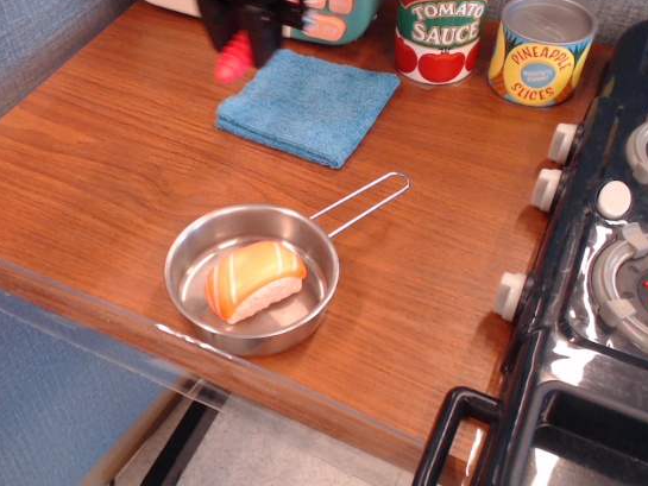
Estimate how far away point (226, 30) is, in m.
0.478
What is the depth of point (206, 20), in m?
0.463
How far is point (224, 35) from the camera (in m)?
0.478
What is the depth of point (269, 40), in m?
0.447
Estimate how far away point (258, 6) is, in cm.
42.8
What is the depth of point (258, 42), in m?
0.448
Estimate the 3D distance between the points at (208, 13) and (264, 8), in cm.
4.7
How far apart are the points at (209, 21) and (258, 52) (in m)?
0.038
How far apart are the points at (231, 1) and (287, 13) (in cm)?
4.3
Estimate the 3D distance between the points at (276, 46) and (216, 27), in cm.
4.0
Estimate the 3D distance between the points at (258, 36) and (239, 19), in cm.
5.0
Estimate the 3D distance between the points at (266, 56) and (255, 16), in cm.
3.4
